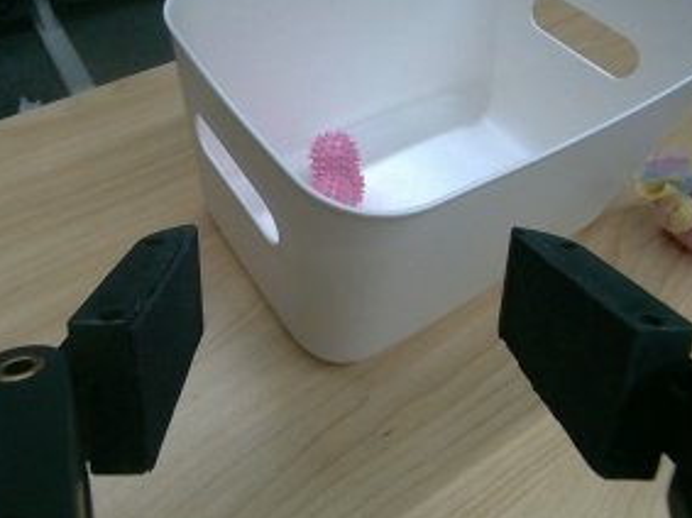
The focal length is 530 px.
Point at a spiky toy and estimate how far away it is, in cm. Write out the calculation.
Pixel: (336, 169)
Edge pixels: (309, 169), (360, 169)
Span in the image = 360 − 309 = 51 px
Actual span ≈ 3.3 cm
Distance = focal length × actual span / span in the image = 530 × 3.3 / 51 = 34.3 cm
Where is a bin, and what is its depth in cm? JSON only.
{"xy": [394, 272], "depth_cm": 21.7}
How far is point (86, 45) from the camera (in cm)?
154.2
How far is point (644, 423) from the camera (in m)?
0.070
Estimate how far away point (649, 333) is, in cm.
6.6
